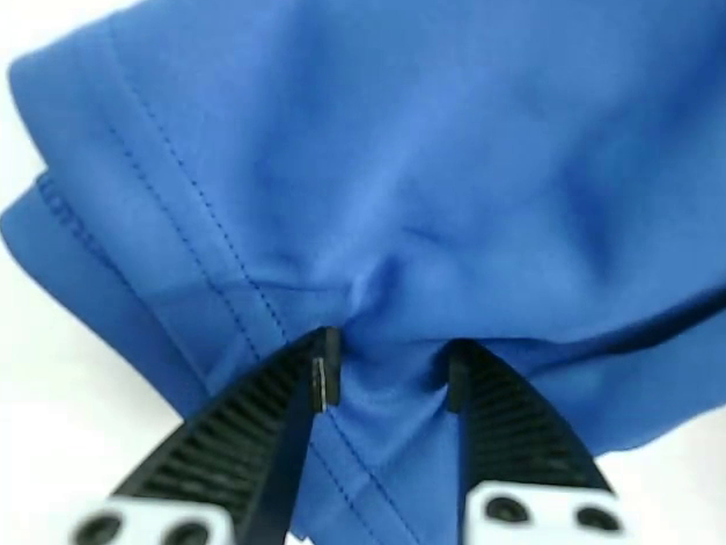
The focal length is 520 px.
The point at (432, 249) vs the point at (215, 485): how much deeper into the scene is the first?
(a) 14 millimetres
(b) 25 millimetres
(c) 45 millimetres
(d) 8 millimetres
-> c
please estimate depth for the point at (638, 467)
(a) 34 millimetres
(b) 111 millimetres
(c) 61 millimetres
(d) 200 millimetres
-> d
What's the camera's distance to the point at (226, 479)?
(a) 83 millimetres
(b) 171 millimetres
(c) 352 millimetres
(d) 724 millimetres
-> a
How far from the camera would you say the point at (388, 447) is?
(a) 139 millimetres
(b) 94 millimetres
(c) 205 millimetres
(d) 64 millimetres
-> a
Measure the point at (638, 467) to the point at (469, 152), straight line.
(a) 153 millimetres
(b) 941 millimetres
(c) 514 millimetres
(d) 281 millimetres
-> a
